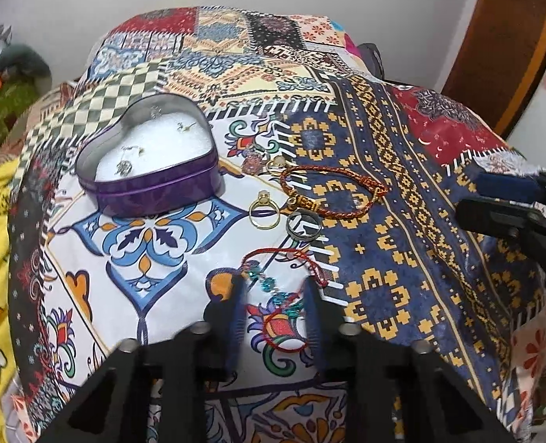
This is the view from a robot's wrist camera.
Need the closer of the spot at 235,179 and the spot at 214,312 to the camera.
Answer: the spot at 214,312
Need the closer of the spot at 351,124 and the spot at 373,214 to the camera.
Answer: the spot at 373,214
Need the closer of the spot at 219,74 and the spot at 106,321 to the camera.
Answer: the spot at 106,321
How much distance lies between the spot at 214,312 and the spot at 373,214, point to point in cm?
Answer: 12.4 cm
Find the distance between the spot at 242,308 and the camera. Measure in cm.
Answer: 9.7 cm
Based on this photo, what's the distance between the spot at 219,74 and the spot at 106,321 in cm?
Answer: 23.6 cm
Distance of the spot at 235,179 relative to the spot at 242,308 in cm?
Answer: 9.6 cm
